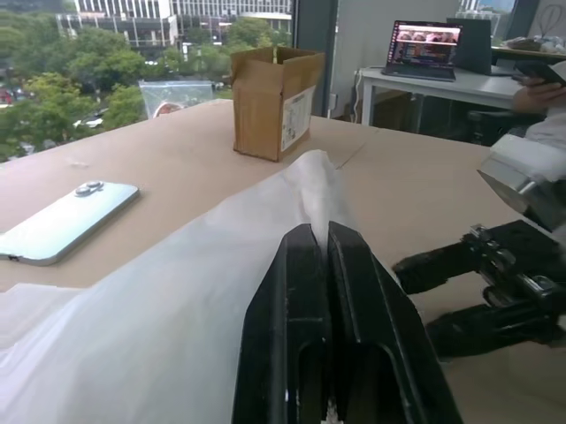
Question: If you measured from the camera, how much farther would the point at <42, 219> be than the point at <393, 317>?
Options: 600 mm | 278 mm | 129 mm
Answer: 278 mm

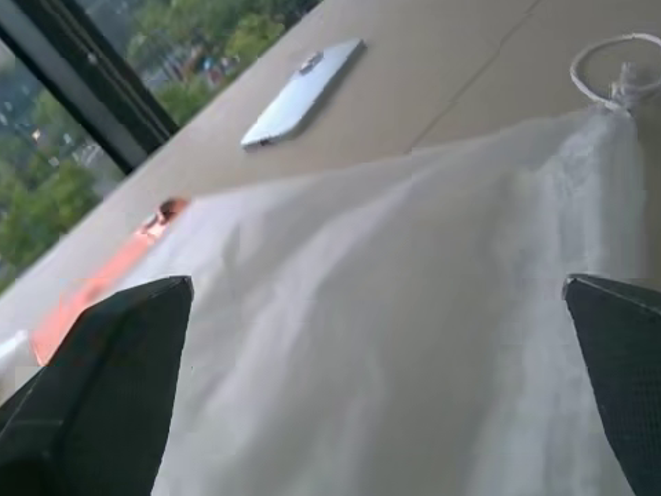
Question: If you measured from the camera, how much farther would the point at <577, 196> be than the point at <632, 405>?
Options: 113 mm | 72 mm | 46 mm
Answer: 113 mm

